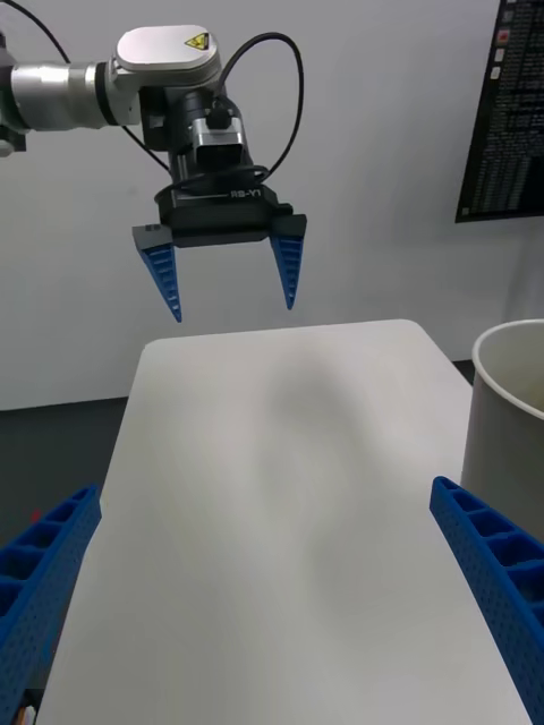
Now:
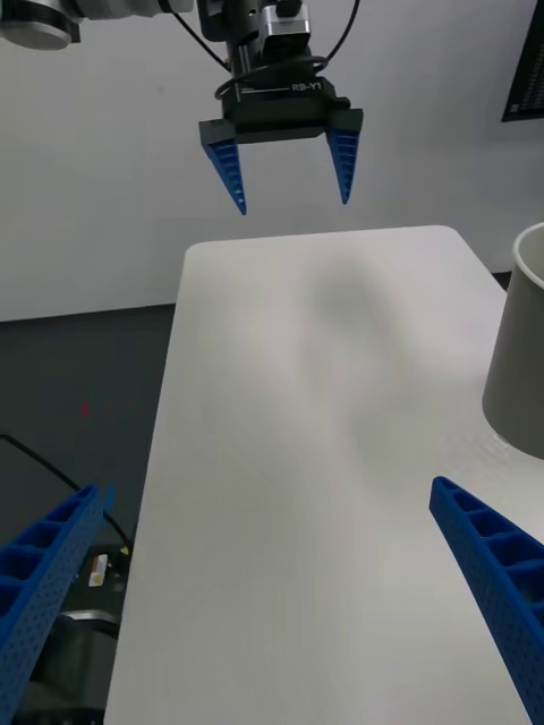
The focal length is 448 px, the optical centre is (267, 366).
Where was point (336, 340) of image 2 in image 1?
[296, 445]
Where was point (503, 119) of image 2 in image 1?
[456, 221]
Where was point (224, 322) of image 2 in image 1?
[177, 426]
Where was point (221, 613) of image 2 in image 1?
out of view
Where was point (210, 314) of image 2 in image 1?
[161, 417]
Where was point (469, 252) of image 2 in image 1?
[433, 346]
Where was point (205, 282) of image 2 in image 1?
[160, 381]
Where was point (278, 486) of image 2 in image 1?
[223, 633]
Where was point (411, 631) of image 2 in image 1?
out of view
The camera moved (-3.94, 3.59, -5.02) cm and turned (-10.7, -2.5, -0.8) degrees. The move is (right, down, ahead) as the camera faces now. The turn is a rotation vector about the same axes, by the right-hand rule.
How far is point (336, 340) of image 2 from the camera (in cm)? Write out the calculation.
Same point in image 1: (296, 445)
Lens distortion: small
Without the rotation = (296, 445) rotated by (10.7, 2.5, 0.8) degrees = (315, 361)
Disparity in x = 315 - 336 = -21 px
Pixels from centre = 315 - 267 = 48 px
Depth = (focal length × move right - pixels from centre × move ahead) / disparity = (448 × (-3.94) - 48 × (-5.02)) / (-21) = (-1765.12 - (-240.96)) / (-21) = -1524.16 / (-21) = 72.6 cm
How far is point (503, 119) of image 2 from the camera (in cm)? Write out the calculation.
Same point in image 1: (456, 221)
Lens distortion: small
Without the rotation = (456, 221) rotated by (10.7, 2.5, 0.8) degrees = (500, 120)
Disparity in x = 500 - 503 = -3 px, too small to triangulate
Depth ≈ 135.2 cm
